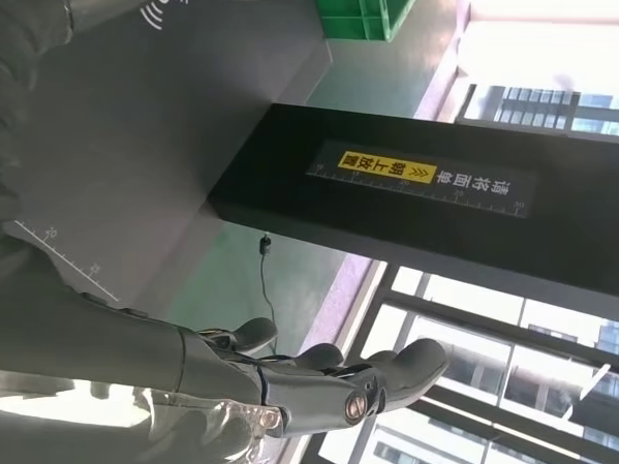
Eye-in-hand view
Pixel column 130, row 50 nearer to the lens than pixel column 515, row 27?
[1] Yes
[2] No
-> 1
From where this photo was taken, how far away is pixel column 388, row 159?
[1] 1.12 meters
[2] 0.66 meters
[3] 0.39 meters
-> 3
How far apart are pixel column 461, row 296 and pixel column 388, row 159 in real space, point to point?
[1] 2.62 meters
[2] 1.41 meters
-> 1
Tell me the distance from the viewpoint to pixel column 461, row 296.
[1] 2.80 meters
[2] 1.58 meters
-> 1
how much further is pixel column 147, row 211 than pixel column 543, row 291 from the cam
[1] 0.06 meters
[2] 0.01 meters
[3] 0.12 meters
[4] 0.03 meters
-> 1
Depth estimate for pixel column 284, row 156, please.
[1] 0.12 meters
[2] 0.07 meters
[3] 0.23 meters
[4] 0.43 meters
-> 4
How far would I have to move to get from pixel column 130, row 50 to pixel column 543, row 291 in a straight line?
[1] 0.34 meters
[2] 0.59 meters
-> 1
